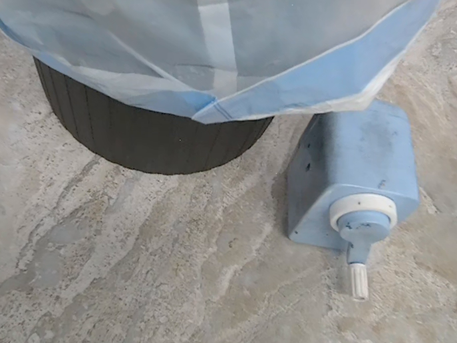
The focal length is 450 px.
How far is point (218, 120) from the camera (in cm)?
17.9
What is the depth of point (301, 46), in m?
0.165
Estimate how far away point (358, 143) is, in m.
0.247
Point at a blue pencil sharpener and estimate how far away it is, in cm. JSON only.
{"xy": [352, 168], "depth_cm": 23.9}
